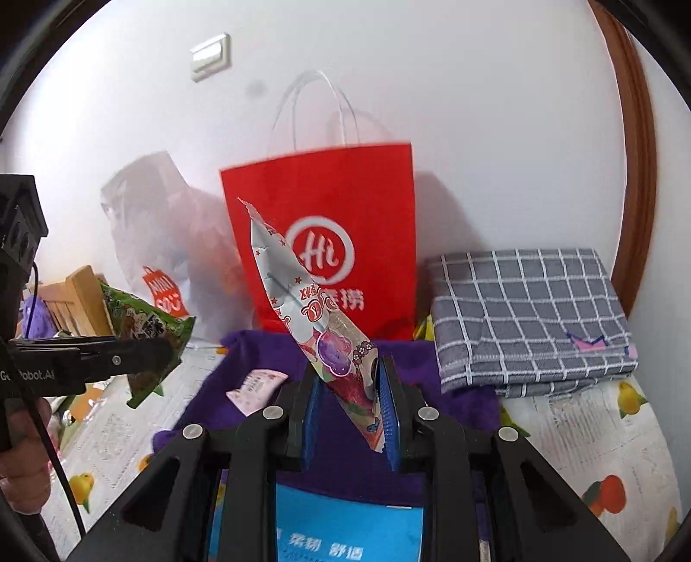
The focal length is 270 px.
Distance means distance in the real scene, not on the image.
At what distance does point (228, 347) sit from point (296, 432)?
1.118 ft

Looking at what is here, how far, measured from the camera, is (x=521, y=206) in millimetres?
353

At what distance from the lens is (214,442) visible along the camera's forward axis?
0.066 meters

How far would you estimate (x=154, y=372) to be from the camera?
118 millimetres

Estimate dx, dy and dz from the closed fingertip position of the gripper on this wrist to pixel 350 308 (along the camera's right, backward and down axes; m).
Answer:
(-0.001, -0.209, -0.019)

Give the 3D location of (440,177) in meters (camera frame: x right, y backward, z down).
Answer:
(0.135, -0.360, -0.177)

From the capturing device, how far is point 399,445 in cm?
6.8

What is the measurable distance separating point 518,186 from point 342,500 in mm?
462

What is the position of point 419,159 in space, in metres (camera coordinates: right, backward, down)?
(0.103, -0.352, -0.202)

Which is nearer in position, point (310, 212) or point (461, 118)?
point (310, 212)

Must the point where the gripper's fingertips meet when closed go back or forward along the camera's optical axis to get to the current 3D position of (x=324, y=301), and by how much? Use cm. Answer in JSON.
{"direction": "back", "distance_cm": 1.8}

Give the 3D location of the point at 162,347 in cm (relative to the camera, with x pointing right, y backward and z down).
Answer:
(-11.0, -12.5, 3.1)

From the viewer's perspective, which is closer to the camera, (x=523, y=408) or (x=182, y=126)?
(x=523, y=408)

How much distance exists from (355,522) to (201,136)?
0.577 m

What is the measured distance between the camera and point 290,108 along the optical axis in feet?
1.103

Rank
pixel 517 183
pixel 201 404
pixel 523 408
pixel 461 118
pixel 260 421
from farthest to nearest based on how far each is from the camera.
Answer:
pixel 517 183 > pixel 461 118 > pixel 201 404 > pixel 523 408 > pixel 260 421

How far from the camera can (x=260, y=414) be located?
7.6 cm

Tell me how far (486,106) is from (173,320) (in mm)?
459

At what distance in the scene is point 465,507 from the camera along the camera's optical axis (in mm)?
40

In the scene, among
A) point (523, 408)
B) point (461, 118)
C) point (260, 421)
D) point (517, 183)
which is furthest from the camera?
point (517, 183)

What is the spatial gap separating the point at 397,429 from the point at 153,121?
0.658 m

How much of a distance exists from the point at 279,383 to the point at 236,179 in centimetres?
25.4

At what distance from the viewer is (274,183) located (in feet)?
0.884

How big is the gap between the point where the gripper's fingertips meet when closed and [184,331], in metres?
0.102

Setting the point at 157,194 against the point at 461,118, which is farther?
the point at 461,118

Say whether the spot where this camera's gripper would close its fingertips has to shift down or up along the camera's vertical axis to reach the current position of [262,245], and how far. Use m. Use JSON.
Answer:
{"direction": "up", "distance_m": 0.056}

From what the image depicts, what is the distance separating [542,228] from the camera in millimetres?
359
